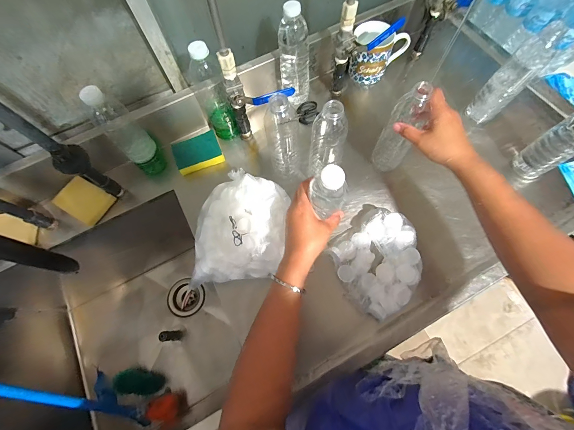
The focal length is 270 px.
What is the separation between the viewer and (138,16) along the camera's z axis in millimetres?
475

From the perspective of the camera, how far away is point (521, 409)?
0.221 metres

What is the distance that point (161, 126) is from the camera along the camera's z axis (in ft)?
2.143

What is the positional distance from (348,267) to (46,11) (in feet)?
2.224

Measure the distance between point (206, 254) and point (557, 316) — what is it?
0.478 meters

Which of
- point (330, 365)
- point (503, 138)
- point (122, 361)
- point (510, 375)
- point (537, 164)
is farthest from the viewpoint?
point (510, 375)

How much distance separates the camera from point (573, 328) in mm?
294

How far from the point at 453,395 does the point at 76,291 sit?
100.0cm

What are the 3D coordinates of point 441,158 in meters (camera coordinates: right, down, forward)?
(0.229, -0.084, 0.400)

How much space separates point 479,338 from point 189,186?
4.694ft

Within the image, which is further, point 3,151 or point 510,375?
point 510,375

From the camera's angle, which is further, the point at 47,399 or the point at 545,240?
the point at 47,399

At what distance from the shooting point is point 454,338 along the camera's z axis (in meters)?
1.220

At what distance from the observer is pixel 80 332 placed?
32.46 inches

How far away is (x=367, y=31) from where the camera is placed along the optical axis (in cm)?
62.3

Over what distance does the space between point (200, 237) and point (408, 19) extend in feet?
2.374

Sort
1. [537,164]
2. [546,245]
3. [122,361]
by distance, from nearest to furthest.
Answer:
[546,245]
[537,164]
[122,361]

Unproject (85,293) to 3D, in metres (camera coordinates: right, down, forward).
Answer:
(-0.633, 0.246, 0.847)

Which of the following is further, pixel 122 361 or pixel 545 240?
pixel 122 361

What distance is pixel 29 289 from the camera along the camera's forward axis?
743 mm

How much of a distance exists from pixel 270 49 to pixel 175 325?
0.820 m

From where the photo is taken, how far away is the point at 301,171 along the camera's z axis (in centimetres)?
58.7

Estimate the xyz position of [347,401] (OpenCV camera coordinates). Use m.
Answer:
(0.068, 0.212, 0.306)
